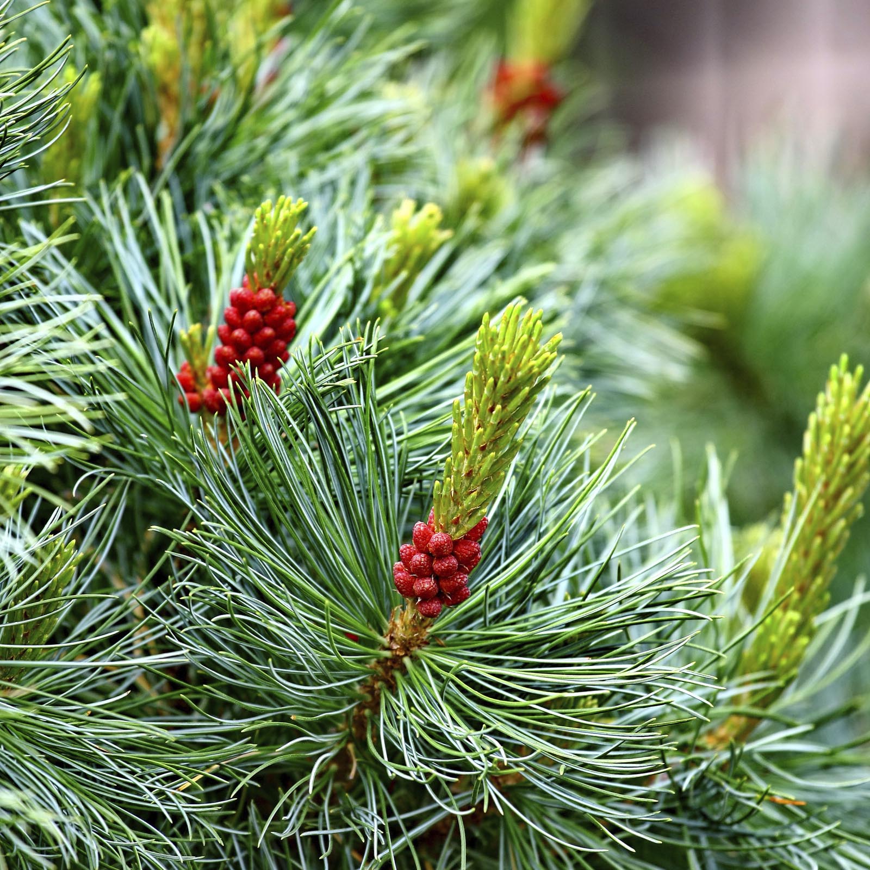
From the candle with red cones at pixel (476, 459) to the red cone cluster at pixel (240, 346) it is 7.5 cm.
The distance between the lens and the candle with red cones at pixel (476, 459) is 36.7 cm.
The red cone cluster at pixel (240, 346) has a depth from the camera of 39.5 cm.
